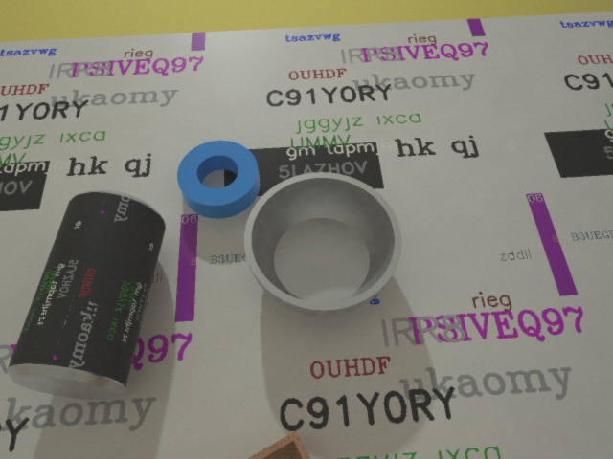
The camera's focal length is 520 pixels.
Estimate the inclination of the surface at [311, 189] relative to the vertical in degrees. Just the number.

12

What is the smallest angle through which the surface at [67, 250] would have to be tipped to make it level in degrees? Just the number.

18

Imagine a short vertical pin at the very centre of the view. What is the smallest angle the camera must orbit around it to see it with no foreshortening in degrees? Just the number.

60

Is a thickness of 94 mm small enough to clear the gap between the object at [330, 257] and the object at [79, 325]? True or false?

False

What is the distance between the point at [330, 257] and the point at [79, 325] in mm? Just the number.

173

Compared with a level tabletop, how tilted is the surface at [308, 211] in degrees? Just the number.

51

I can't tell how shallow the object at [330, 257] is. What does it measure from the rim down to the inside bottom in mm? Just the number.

34

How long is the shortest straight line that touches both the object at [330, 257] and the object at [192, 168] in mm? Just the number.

22

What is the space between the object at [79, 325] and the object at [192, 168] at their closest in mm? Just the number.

29

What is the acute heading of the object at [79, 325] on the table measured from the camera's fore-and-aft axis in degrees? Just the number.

5

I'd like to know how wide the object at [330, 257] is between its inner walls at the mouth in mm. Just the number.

97

